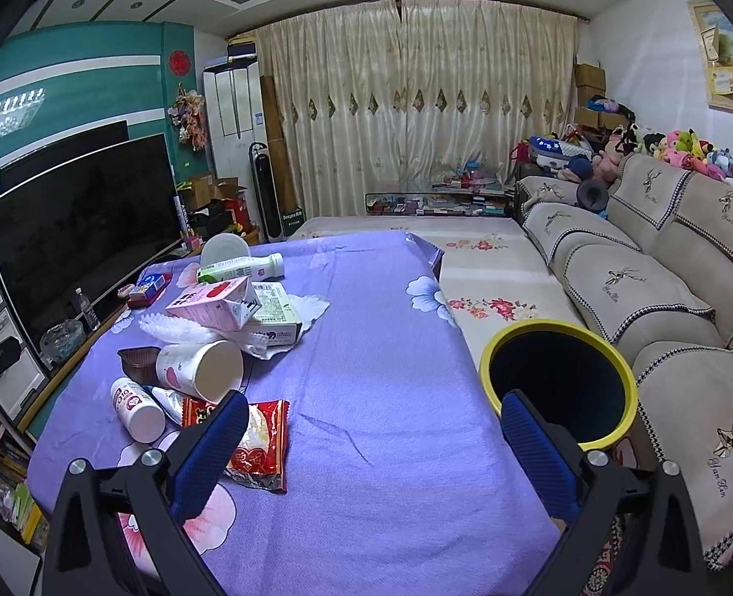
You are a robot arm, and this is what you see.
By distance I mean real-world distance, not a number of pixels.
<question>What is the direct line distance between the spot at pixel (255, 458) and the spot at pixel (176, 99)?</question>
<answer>around 2828 mm</answer>
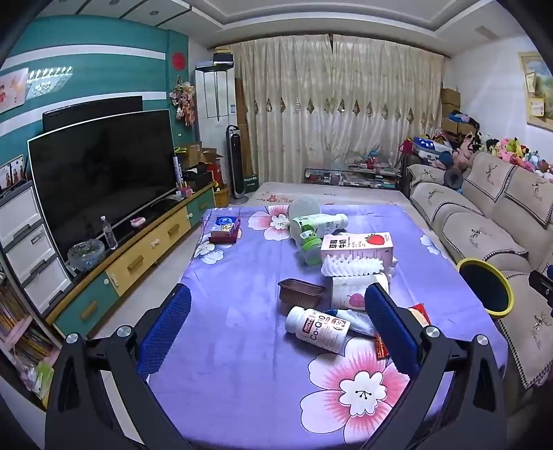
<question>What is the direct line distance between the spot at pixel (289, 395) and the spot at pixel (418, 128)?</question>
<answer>around 3205 mm</answer>
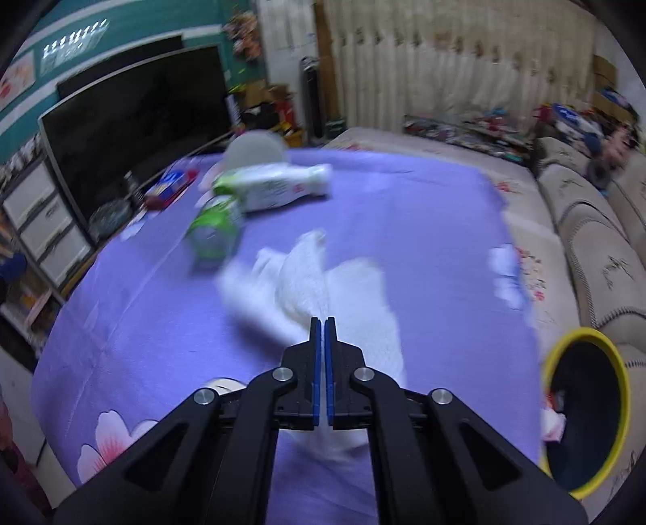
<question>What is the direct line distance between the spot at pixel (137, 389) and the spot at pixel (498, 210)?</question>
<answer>around 458 mm</answer>
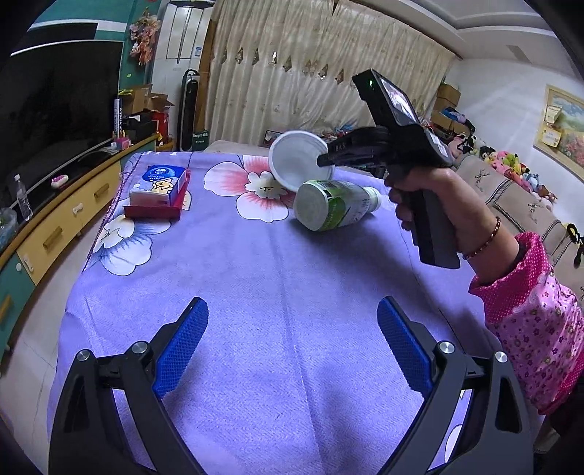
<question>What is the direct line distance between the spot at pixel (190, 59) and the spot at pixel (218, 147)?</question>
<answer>around 1060 mm</answer>
